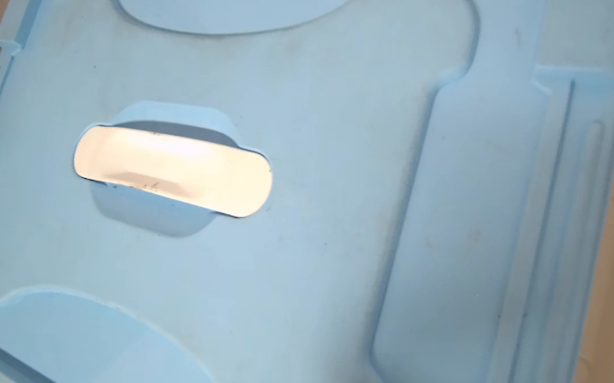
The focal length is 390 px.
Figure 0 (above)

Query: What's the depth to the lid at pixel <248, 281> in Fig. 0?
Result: 14.5 centimetres
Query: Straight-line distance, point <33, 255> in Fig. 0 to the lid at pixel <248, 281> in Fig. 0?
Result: 13.1 centimetres
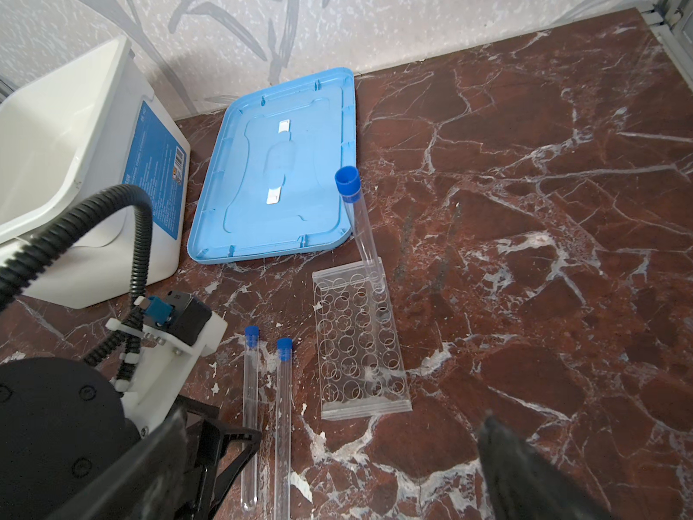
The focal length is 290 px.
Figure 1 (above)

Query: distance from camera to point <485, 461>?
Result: 9.2 centimetres
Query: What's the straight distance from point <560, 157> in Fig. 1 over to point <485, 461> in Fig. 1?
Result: 36.0 centimetres
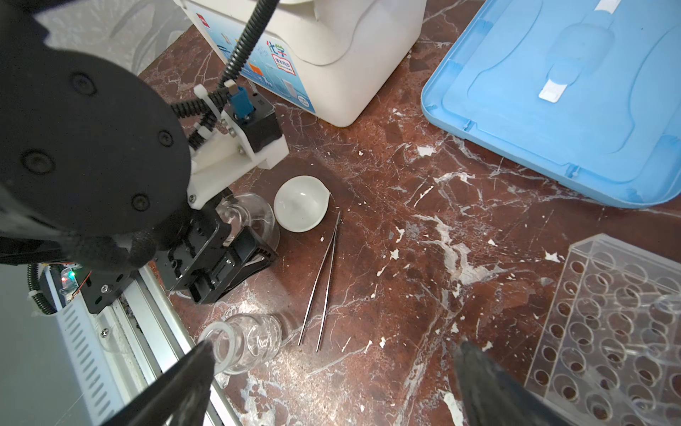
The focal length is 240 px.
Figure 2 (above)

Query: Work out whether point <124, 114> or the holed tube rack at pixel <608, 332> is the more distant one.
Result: the holed tube rack at pixel <608, 332>
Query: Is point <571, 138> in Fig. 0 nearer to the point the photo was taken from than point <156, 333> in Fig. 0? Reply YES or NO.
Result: YES
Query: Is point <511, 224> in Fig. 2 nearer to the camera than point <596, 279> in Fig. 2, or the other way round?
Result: point <596, 279> in Fig. 2
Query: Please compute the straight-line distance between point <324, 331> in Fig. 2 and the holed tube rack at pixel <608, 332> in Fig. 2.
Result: 23.7 centimetres
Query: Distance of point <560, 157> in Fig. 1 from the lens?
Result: 34.6 centimetres
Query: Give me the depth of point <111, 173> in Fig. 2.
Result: 8.7 centimetres
